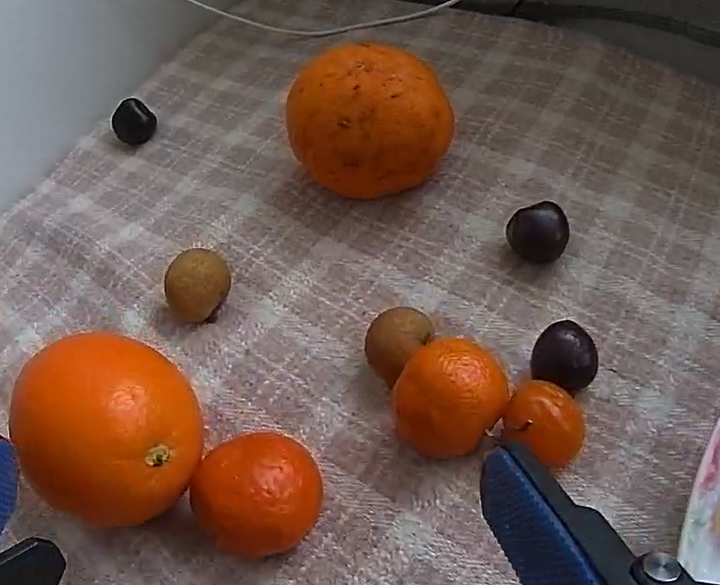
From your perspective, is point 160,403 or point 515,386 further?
point 515,386

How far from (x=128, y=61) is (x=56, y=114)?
6.4 cm

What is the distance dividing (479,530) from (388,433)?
46 mm

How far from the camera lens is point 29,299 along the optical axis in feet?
0.850

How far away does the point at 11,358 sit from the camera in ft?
0.771

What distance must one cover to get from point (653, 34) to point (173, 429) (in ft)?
1.053

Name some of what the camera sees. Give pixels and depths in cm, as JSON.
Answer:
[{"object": "mandarin", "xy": [256, 493], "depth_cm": 15.5}, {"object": "large orange", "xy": [106, 427], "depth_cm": 14.6}]

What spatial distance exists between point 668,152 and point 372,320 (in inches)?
6.44

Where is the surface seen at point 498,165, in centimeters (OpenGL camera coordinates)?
(6.4, 5.7, -25.3)

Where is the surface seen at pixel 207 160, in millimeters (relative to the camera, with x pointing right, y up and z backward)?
(-81, 71, -296)

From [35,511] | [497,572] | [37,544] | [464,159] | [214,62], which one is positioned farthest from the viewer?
[214,62]

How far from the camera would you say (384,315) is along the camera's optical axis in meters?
0.199

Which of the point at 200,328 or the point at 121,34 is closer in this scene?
the point at 200,328

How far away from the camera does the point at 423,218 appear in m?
0.245

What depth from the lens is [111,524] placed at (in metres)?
0.157

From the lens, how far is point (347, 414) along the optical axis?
0.653 ft

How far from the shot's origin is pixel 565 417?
165mm

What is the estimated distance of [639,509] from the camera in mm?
160
